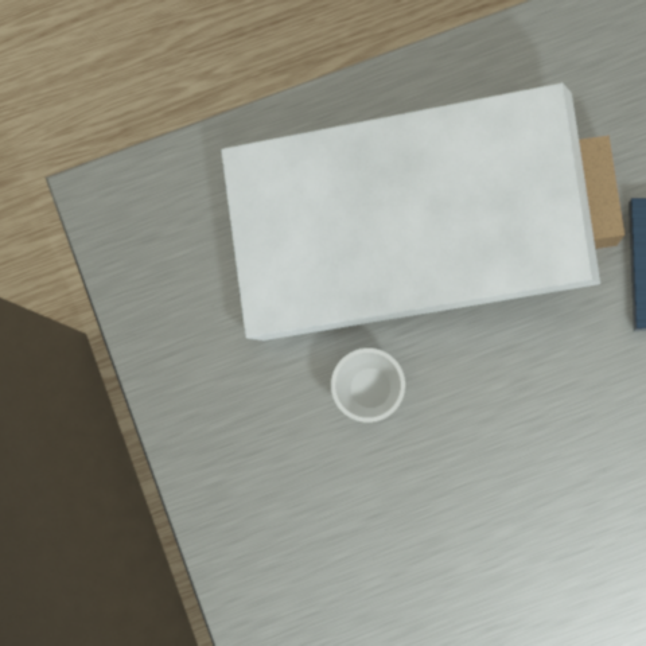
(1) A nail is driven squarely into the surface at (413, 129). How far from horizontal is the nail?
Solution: 76 degrees
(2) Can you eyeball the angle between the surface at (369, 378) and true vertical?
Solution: 90 degrees
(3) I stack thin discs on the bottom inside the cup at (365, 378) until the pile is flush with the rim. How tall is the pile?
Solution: 3.2 cm
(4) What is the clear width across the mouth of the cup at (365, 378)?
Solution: 4.1 cm
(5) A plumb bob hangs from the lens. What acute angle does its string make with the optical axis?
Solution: 7 degrees
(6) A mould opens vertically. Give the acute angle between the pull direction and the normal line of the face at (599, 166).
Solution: 0 degrees
